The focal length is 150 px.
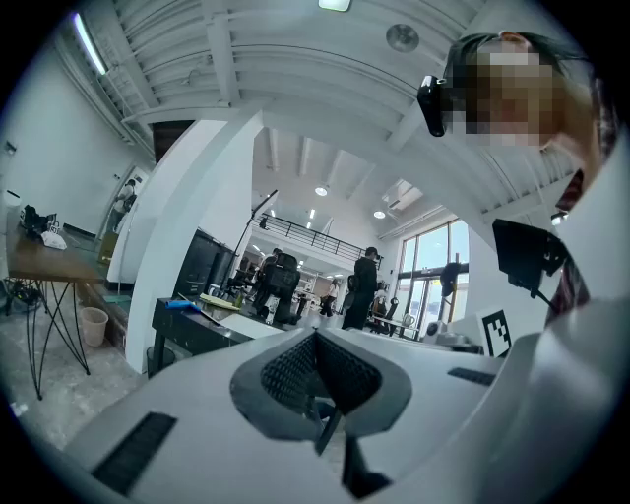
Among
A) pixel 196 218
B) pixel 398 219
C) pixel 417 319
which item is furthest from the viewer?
pixel 398 219

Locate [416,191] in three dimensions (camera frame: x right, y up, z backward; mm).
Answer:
(3825, 2317, -4730)

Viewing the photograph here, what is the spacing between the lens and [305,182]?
24.039ft

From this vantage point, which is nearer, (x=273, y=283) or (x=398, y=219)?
(x=273, y=283)

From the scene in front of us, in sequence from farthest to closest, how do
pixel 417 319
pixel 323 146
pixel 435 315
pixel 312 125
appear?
pixel 323 146 → pixel 417 319 → pixel 435 315 → pixel 312 125

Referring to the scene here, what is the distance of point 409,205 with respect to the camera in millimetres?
5714

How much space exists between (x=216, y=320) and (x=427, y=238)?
23.415 ft

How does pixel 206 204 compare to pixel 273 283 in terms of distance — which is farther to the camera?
pixel 273 283

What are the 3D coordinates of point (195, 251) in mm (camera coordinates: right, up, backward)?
(-1266, 14, -1322)

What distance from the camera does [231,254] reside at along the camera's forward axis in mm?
2380

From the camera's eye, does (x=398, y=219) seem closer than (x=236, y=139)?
No

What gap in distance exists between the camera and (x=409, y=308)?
511.7 centimetres

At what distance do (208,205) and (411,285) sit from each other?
670.3cm

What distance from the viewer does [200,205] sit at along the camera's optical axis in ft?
3.30

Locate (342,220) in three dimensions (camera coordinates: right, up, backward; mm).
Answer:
(1332, 1586, -7222)

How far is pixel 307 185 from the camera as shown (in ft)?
24.03

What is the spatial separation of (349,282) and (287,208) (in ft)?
20.00

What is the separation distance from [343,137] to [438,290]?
5.42 metres

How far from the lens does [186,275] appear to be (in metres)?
1.25

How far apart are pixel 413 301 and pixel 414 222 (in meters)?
3.25

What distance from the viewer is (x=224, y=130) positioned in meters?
1.05

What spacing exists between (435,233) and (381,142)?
18.075ft

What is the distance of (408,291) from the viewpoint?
5454mm
